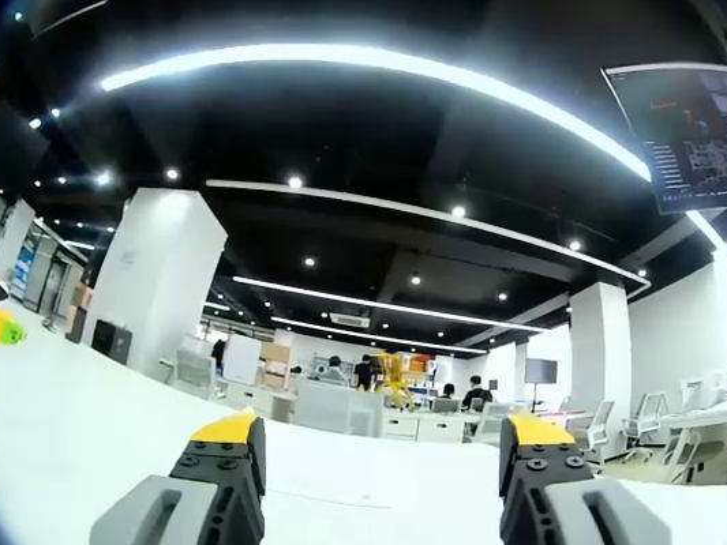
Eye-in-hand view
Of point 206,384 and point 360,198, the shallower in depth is point 206,384.
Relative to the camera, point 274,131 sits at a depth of 2.6 m.
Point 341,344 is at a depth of 5.5 m.
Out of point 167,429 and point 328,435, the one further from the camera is point 328,435.
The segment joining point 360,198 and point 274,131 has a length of 1.1 m.
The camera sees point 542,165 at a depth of 2.3 m.
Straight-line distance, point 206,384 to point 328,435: 1.8 m.
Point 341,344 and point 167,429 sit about 5.2 m from each other.
